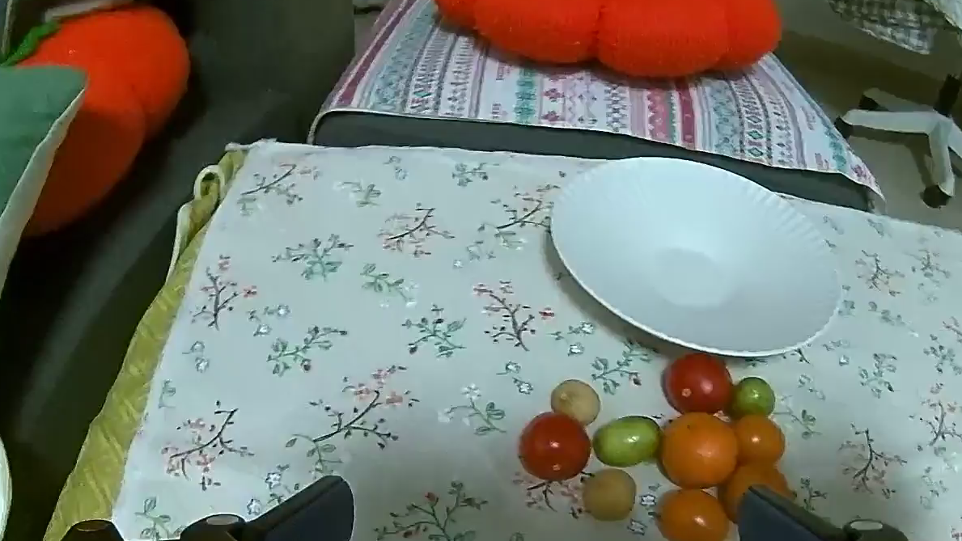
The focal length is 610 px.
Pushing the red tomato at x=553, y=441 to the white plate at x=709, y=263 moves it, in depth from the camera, farther
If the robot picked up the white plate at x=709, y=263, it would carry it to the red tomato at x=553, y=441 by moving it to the left in the frame.
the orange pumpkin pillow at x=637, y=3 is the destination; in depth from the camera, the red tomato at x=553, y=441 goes farther
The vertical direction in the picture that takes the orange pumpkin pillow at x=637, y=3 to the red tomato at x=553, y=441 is down.
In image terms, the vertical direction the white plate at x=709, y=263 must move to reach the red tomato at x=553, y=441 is down.
